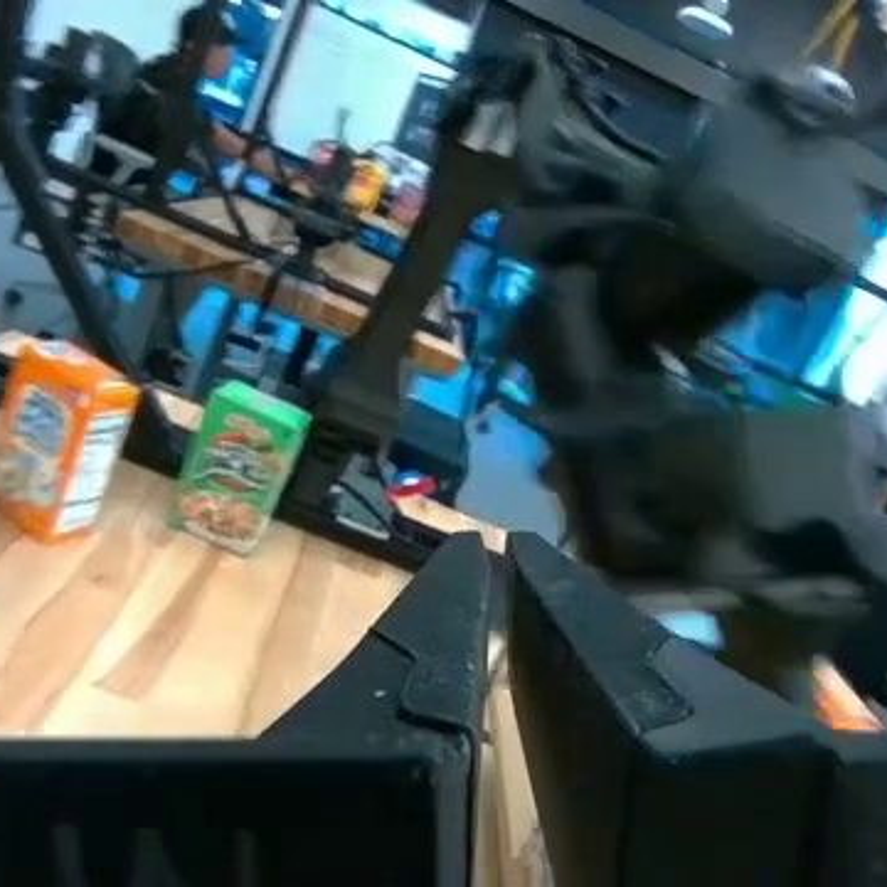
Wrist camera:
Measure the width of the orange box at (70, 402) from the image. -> To grasp the orange box at (70, 402), the gripper must open about 8.2 cm.
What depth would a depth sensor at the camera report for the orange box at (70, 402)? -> From the lens, the orange box at (70, 402) is about 53.5 cm away.
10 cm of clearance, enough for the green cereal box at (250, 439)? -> Yes
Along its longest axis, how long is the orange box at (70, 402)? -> Judging from the image, the orange box at (70, 402) is about 13.2 cm long.
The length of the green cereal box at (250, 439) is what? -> The longest measurement of the green cereal box at (250, 439) is around 12.6 cm.
